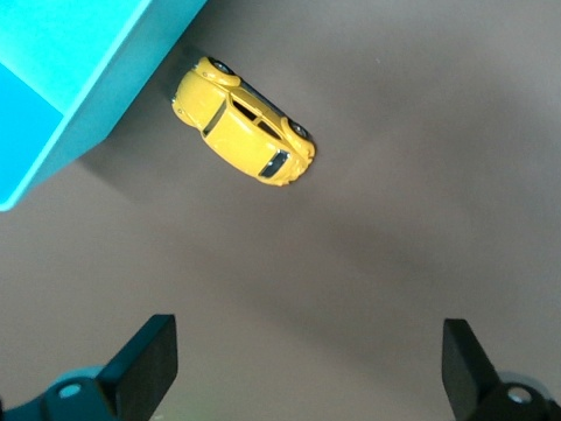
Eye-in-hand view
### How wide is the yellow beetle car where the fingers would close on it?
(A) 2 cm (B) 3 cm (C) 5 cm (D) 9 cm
(C)

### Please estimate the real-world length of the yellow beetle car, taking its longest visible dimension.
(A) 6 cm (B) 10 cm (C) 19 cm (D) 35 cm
(B)

